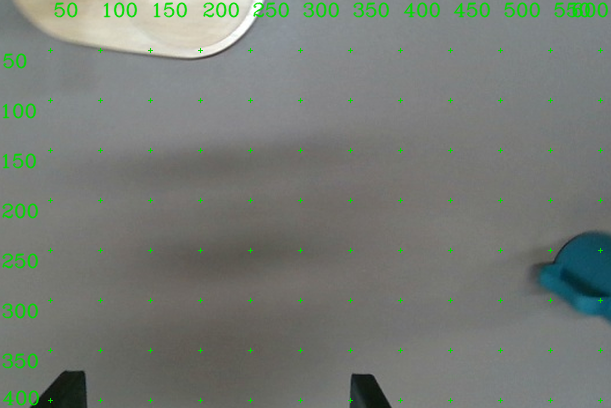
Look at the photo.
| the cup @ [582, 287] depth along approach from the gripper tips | 25.4 cm |
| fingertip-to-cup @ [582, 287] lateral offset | 32.6 cm to the right |
